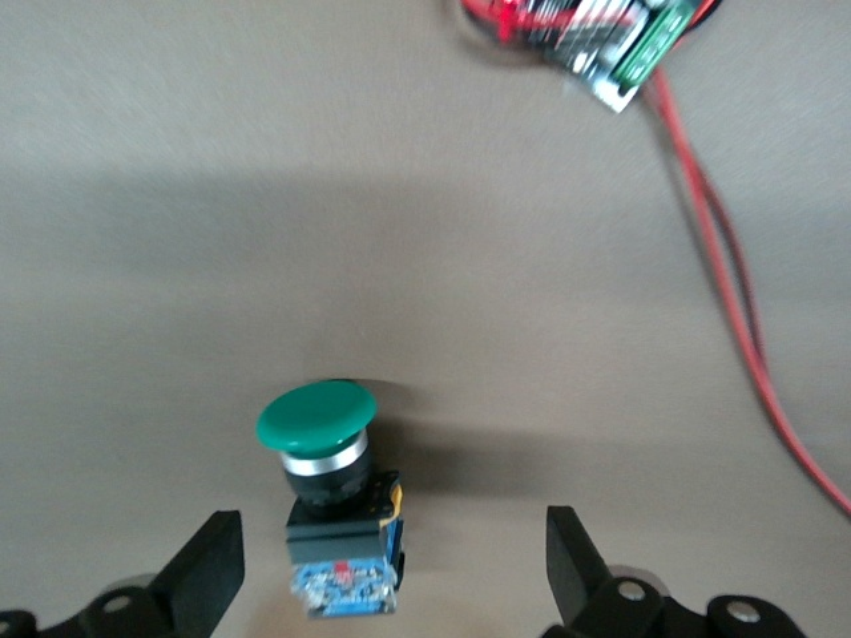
Set the gripper width for the green-capped button located at x=311, y=422: how wide is it?
a) 89 mm b) 59 mm c) 25 mm d) 38 mm
d
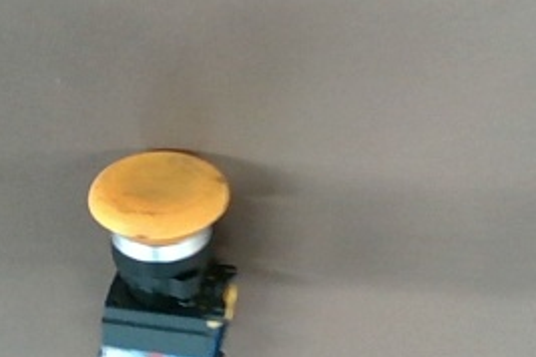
Set the gripper width for the yellow button located at x=157, y=195: how wide is it?
a) 127 mm b) 38 mm c) 69 mm d) 232 mm
b
